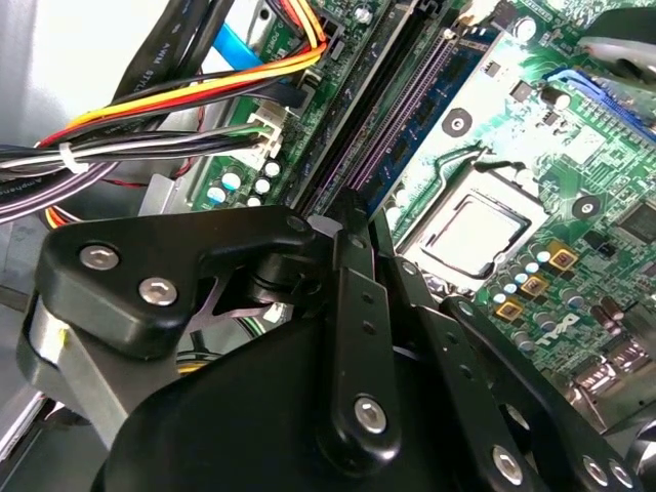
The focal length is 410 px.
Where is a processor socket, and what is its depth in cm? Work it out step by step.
Position in the image: (479, 222)
Endpoints: (437, 276), (512, 183)
Size in the image = sqrt((512 - 437)^2 + (276 - 183)^2) = 119 px
Real size ≈ 5.4 cm
Depth = focal length * real size / size in the image = 410 * 5.4 / 119 = 18.6 cm
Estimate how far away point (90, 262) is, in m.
0.070
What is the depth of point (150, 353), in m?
0.071
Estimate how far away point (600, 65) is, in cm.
13.4
